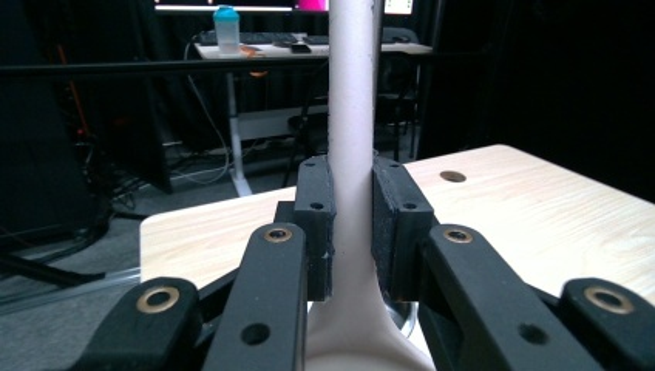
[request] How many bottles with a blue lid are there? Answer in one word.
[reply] One
[request] Find the depth of point (580, 251). No need to be exact. Reply in plain English.
[reply] Measured from the camera, point (580, 251) is 47 centimetres away.
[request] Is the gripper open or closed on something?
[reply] The gripper is closed around a pale shaft.
[request] Tell me whether the spot at pixel (351, 116) is closer to the camera than point (300, 265). Write 1 for yes and 0 for no.
[reply] 0
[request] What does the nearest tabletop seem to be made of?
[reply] Pale wood
